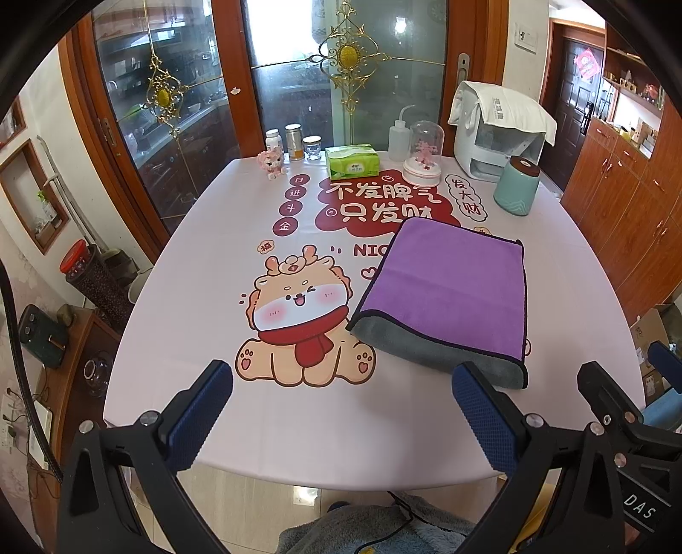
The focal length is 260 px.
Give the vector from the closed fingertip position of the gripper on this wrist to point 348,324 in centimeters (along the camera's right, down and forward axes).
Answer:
(1.4, 1.6, 24.7)

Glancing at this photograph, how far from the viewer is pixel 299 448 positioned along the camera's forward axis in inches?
11.74

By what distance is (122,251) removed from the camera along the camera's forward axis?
1.183 m

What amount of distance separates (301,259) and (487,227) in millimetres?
433

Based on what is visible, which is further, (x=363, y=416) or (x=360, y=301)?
(x=360, y=301)

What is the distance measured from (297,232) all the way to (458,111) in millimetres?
626

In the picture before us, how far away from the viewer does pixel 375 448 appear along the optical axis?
0.294m

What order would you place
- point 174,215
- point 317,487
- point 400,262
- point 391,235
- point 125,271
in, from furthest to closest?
point 125,271 > point 174,215 > point 391,235 > point 400,262 > point 317,487

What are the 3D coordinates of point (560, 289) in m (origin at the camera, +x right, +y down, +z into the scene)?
(0.483, 0.000, 0.422)

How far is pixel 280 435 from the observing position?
1.015 feet

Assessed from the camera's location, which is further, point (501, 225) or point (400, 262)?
point (501, 225)

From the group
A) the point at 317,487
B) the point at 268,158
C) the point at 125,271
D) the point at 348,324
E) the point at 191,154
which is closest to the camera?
the point at 317,487

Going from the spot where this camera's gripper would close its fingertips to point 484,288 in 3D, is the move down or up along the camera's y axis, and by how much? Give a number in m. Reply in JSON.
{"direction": "up", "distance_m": 0.035}

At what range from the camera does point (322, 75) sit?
613 millimetres

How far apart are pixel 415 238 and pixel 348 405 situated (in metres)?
0.346

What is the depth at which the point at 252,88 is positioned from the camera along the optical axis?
62.4 cm

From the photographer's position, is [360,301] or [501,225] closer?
[360,301]

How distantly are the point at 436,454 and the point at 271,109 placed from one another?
99.0 cm

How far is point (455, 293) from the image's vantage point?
428mm

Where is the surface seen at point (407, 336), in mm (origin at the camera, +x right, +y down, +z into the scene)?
(101, 69, 374)

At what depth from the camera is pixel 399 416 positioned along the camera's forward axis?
31.8cm

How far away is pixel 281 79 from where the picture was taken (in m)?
0.621

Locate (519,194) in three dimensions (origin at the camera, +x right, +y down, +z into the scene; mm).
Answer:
(457, -240, 521)

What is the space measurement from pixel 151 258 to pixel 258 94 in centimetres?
111.0

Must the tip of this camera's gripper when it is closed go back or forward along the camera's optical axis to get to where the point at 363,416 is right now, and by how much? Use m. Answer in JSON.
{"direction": "forward", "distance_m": 0.192}

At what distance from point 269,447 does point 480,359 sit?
328mm

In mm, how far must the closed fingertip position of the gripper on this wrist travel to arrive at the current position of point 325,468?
248
